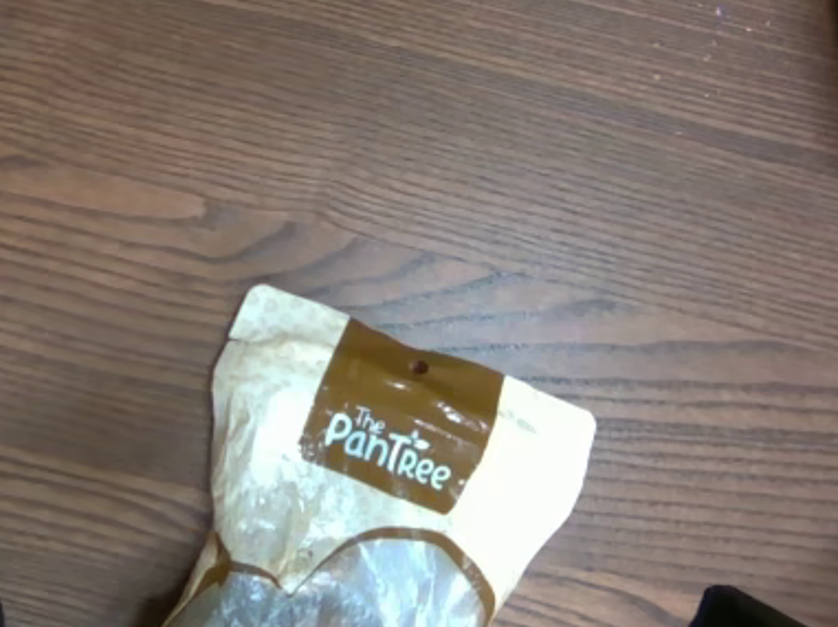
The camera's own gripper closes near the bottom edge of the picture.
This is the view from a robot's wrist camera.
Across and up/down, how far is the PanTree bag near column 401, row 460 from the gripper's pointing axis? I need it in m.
right: 0.027 and down: 0.082
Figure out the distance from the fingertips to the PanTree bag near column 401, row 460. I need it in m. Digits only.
0.182
